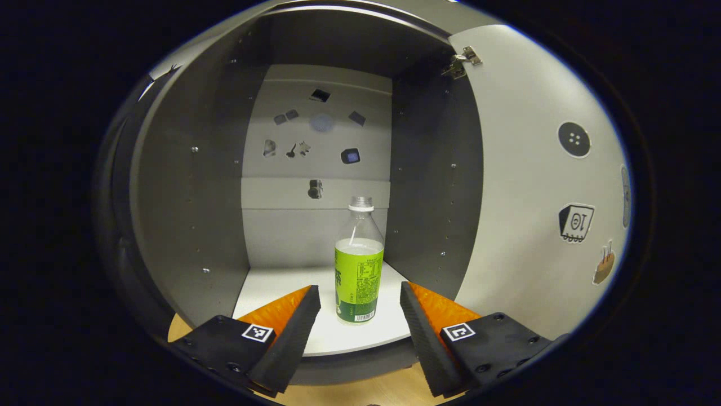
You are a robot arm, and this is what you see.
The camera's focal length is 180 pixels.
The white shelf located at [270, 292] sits 27.4 cm from the camera.
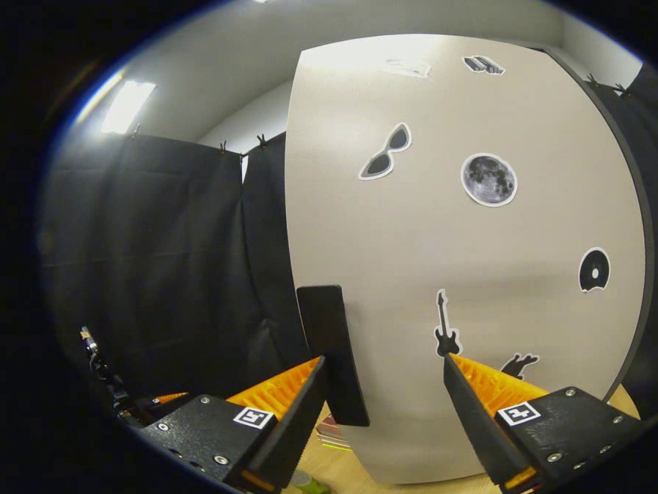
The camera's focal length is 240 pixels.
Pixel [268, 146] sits 107.0 cm from the camera.
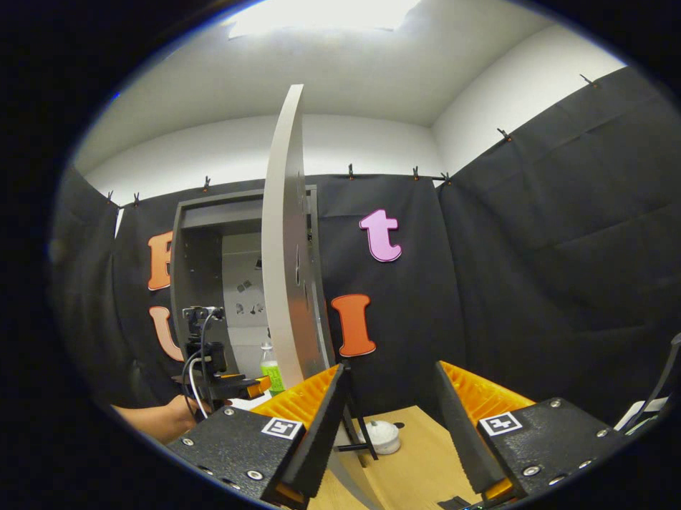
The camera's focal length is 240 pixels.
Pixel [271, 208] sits 16.0 cm from the camera.
